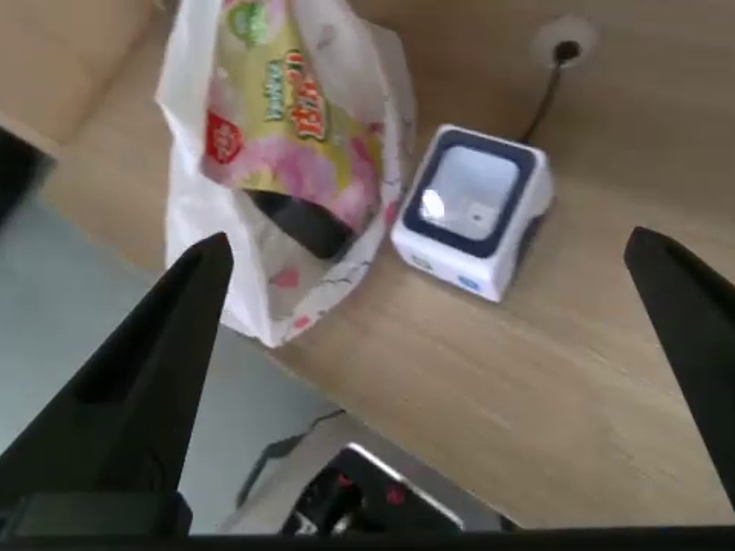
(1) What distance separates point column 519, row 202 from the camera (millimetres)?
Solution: ~369mm.
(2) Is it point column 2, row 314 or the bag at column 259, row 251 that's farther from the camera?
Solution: Point column 2, row 314.
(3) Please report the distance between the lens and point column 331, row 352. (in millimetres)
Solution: ~451mm.
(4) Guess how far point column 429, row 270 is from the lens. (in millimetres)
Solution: ~421mm.
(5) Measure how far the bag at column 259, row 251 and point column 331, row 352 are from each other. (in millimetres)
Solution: ~109mm.
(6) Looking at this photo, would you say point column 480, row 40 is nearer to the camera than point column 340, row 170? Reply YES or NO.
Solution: NO.
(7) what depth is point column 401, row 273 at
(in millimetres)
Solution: ~450mm.
